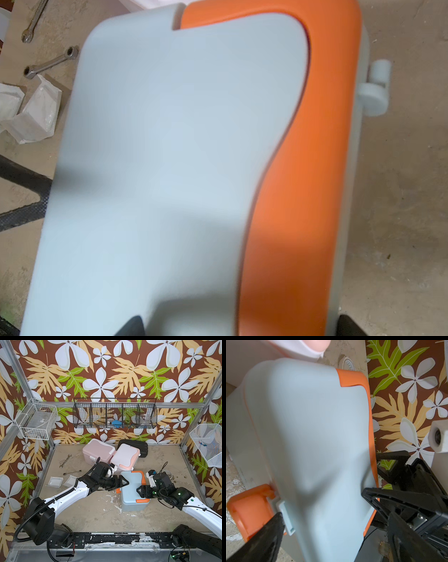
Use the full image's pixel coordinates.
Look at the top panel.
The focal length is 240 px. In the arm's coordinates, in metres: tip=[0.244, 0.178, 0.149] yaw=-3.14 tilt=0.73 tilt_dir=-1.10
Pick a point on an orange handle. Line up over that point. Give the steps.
Orange handle: pixel (297, 202)
Going straight down, the gripper lands at: (239, 329)
Offset right in the image: about 0.027 m
Offset up in the image: about 0.045 m
Image right, in the arm's axes = (cos(yaw), sin(yaw)) = (cos(-3.14), sin(-3.14)) = (-1.000, -0.002)
Image up, in the arm's axes = (-sin(yaw), cos(yaw)) = (0.002, -1.000)
Move = offset right * image right + offset up * image up = 0.027 * (-1.000, -0.002) + 0.045 * (0.002, -1.000) = (-0.027, -0.045) m
Goal = tip + move = (0.244, 0.178) + (-0.027, -0.045) = (0.217, 0.133) m
Length of the move = sqrt((-0.027)^2 + (-0.045)^2) = 0.052 m
Lined up before moving (within 0.02 m)? 0.052 >= 0.02, so no
